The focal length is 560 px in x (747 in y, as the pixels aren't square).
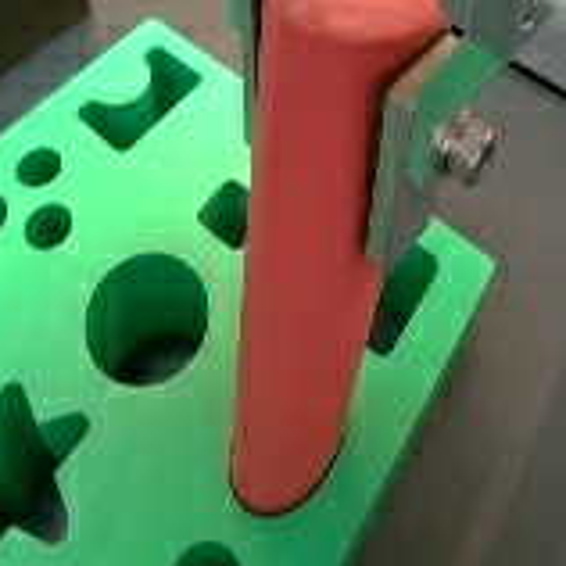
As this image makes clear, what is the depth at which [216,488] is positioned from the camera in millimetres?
210

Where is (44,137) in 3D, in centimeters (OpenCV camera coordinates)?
(-12.3, -5.6, 29.3)

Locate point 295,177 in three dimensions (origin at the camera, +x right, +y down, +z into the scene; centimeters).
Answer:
(0.3, -1.8, 13.0)

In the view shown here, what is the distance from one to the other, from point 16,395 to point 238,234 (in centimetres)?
12.4

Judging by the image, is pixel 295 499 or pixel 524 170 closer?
pixel 295 499

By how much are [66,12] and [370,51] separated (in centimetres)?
36.7

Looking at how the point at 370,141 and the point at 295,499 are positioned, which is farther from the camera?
the point at 295,499

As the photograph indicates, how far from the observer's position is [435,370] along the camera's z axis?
236mm

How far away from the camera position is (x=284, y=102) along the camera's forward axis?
0.400 feet

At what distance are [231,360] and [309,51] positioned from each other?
0.452 feet

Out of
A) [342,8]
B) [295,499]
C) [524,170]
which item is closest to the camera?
[342,8]

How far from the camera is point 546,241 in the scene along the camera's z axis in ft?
1.107

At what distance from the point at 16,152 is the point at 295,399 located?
19.8 centimetres

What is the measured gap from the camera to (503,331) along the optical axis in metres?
0.306

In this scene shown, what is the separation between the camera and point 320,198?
0.131m

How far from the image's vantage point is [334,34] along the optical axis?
112 millimetres

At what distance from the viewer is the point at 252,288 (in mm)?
158

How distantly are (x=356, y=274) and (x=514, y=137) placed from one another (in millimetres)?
280

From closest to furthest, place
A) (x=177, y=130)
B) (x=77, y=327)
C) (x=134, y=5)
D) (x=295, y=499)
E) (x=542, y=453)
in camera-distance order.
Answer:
(x=295, y=499)
(x=77, y=327)
(x=542, y=453)
(x=177, y=130)
(x=134, y=5)

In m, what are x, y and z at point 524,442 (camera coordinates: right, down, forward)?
(0.121, 0.060, 0.275)

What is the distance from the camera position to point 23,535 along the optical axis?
199 mm

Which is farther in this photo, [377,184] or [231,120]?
[231,120]

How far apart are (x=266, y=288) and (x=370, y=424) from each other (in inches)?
3.58
